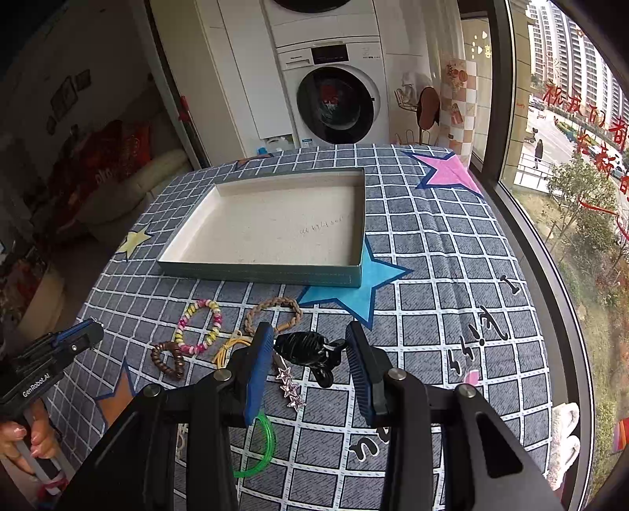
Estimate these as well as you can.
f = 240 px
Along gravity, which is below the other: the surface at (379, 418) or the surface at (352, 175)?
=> the surface at (352, 175)
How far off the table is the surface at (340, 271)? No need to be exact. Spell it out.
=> twenty-nine millimetres
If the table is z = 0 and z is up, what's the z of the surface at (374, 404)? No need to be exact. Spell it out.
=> one hundred forty-three millimetres
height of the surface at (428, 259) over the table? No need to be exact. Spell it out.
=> zero millimetres
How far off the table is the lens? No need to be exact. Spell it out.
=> two hundred twenty-two millimetres
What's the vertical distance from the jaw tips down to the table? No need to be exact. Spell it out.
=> one hundred two millimetres
